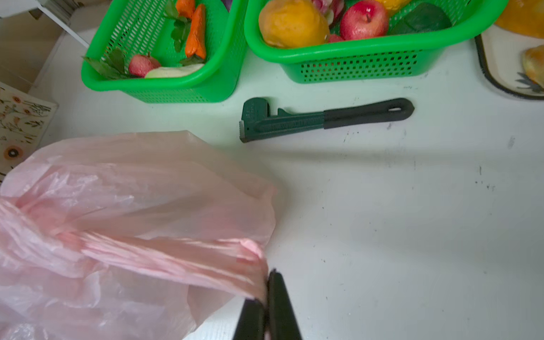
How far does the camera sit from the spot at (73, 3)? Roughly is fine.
26 inches
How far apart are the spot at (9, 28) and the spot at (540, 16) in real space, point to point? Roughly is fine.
39 inches
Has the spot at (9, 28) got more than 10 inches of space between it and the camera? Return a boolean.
True
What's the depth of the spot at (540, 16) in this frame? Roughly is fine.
10 inches
